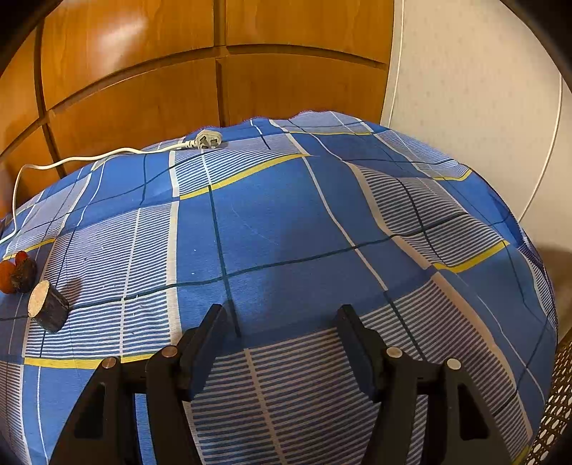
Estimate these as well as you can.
Determine whether point <451, 248> or point <160, 193> is closer to the camera.
Answer:
point <451, 248>
How far from point <358, 304> is point <451, 248> (millimeters)? Number only.
Answer:
117
Give me the depth of point <402, 117>. (in millimeters) Number only.
Answer:
404
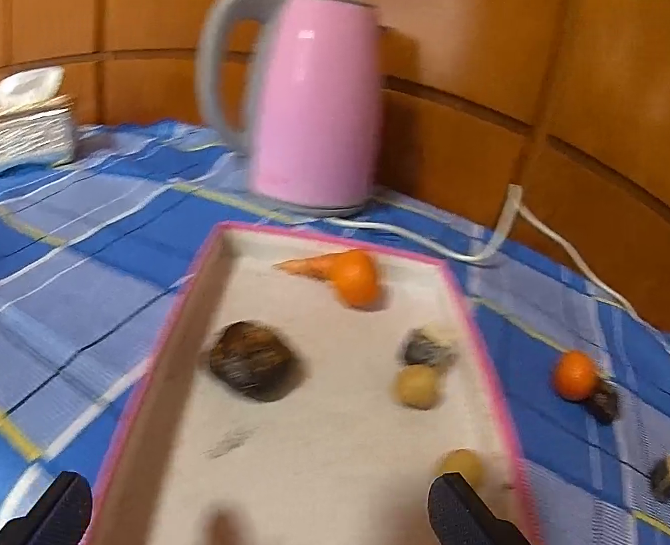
Determine whether point <234, 148> or point <93, 293> is closer to the camera.
Answer:
point <93, 293>
How far from point <93, 293> is point <234, 148> (millimeters)? Number only.
Answer:
223
Give me the depth of point <30, 526>. (in millimeters) Number only.
Answer:
55
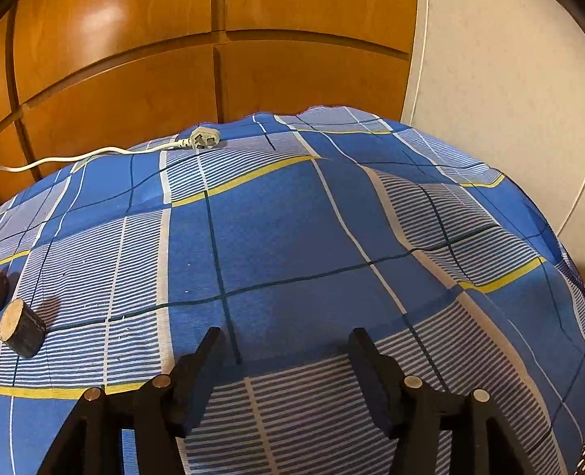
Determine whether point <190, 196> or point <421, 427> is closer to the camera.
Answer:
point <421, 427>
How far from point <340, 474> is point <377, 417> (millimeters)? Number only.
Answer:
42
Give me the depth of point <303, 71>. (in millimeters) Number only.
Answer:
377
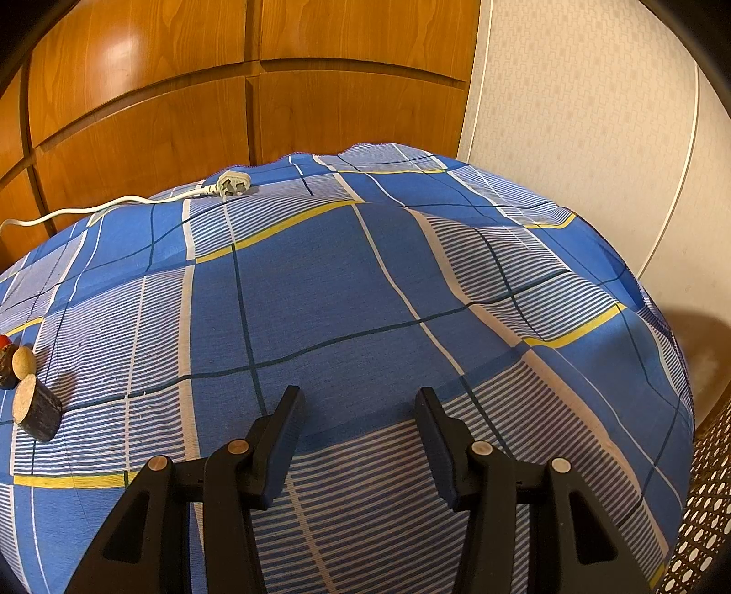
Determine whether point <443, 320> or point <165, 252> is closer to the camera.
Answer:
point <443, 320>
How far from point <376, 124> is point <243, 237> (millimeters)? Number only.
Answer:
342
Give me the depth of point <376, 124>. (in millimeters) Number only.
Answer:
387
